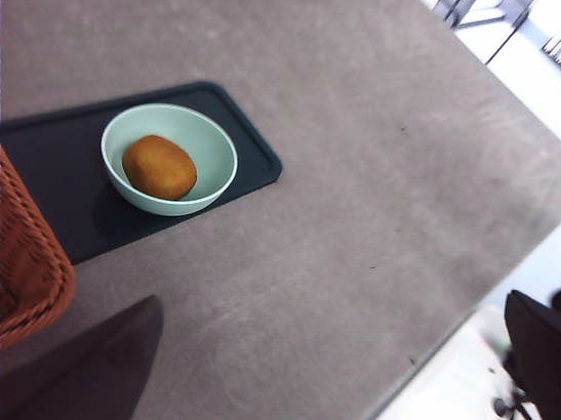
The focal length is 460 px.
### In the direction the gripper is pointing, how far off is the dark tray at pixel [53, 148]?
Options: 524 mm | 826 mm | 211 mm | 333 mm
333 mm

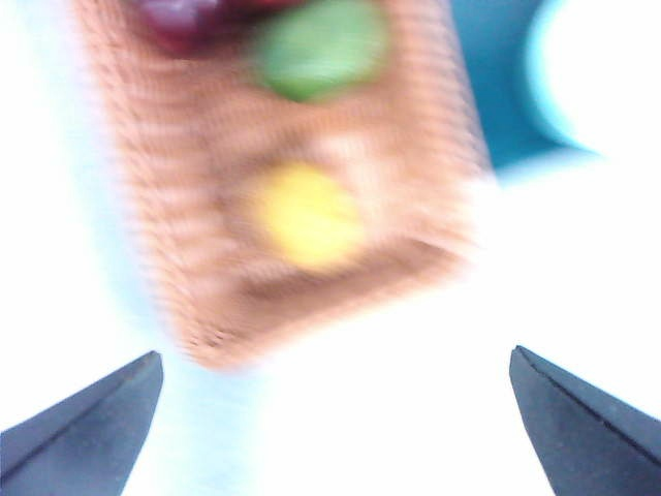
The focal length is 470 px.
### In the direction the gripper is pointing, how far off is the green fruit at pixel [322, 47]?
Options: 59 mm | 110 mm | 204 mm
204 mm

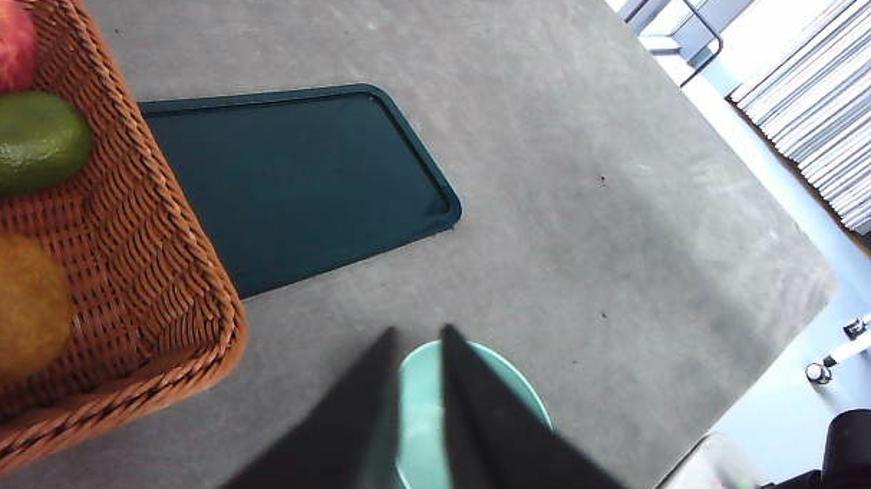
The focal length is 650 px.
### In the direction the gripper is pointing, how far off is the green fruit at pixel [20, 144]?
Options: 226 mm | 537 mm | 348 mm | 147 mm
226 mm

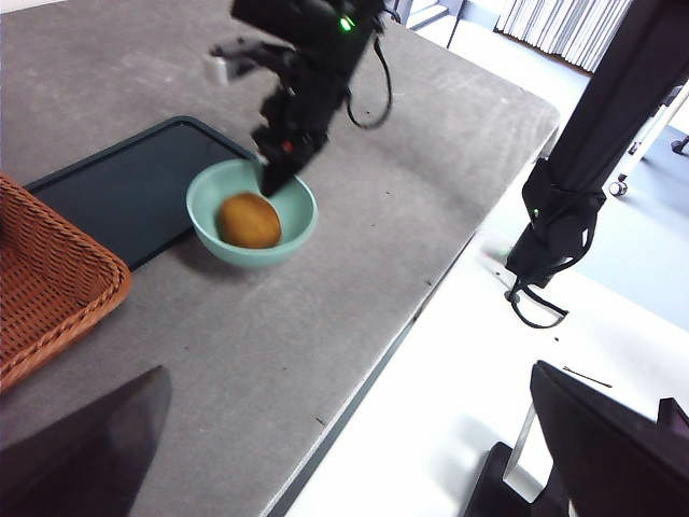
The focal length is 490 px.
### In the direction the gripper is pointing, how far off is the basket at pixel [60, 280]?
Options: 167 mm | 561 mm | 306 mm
306 mm

